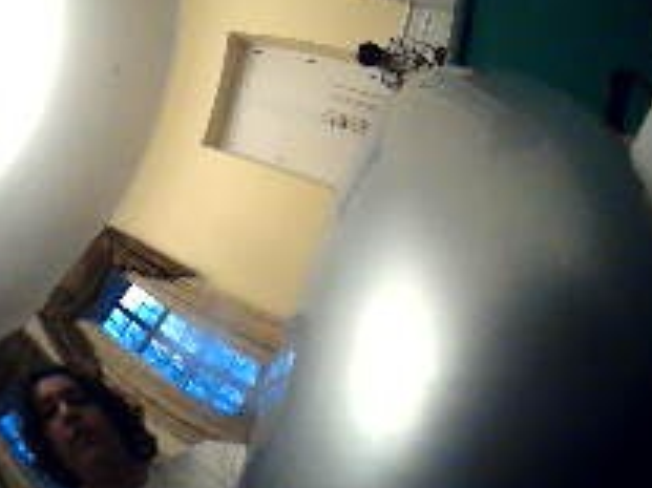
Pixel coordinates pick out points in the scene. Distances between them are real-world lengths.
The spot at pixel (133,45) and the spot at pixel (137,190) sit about 2.01m from each other.
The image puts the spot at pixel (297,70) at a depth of 2.67m.
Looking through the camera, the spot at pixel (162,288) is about 2.33m away.
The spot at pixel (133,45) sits 1.79m from the camera.
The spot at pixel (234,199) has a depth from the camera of 2.70m.
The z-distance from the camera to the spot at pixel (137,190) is 2.70m.
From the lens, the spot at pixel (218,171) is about 2.72m away.
